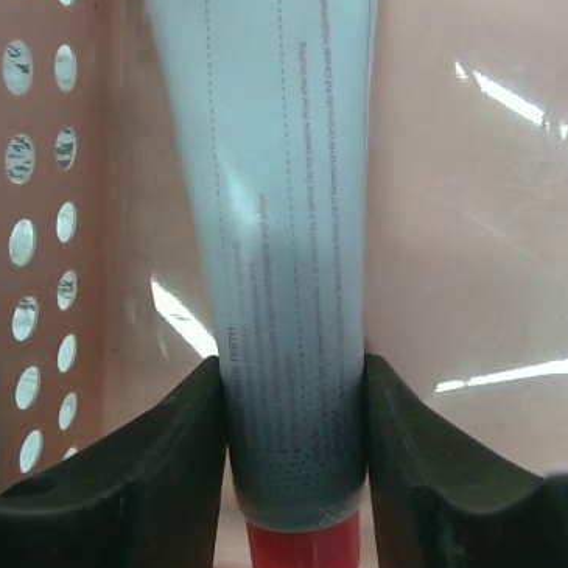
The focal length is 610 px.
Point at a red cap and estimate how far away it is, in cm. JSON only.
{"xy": [296, 565], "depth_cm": 13.3}
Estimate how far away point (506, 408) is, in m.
0.154
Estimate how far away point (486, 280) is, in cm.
14.3
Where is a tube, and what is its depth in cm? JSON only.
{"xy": [262, 2], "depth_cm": 10.0}
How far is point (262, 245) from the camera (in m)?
0.112
